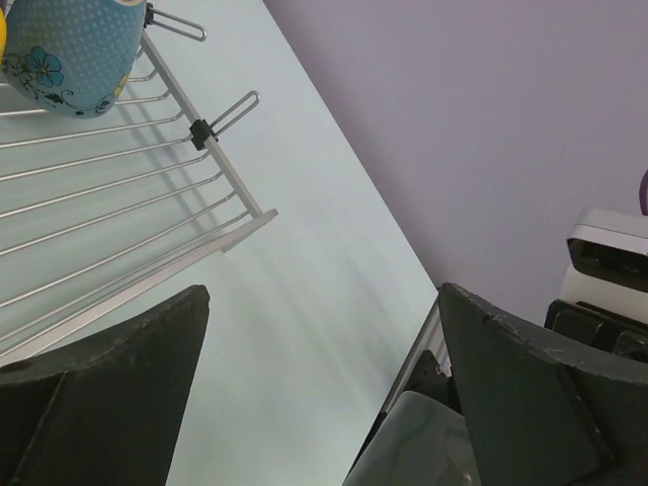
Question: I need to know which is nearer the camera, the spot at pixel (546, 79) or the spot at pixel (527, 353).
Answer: the spot at pixel (527, 353)

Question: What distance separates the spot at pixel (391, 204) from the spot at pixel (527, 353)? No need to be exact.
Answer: about 75 centimetres

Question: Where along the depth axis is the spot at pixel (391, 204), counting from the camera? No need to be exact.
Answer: about 81 centimetres

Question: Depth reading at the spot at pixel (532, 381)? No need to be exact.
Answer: about 8 centimetres

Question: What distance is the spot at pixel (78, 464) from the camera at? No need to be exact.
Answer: about 8 centimetres

